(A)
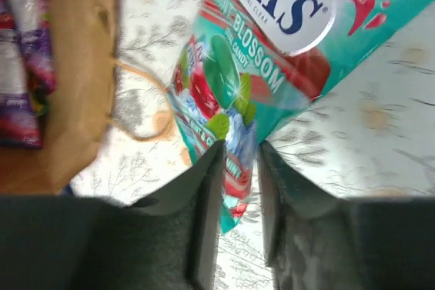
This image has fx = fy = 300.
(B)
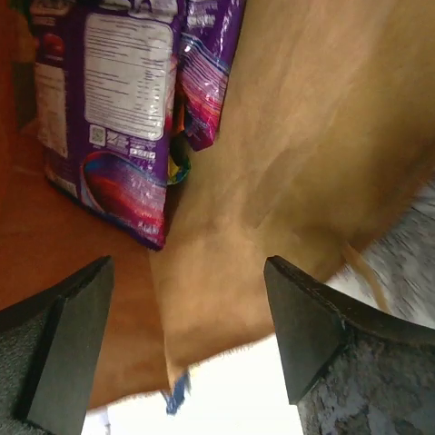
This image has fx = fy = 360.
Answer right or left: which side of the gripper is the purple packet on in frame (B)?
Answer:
left
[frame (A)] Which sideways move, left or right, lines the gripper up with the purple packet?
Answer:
left
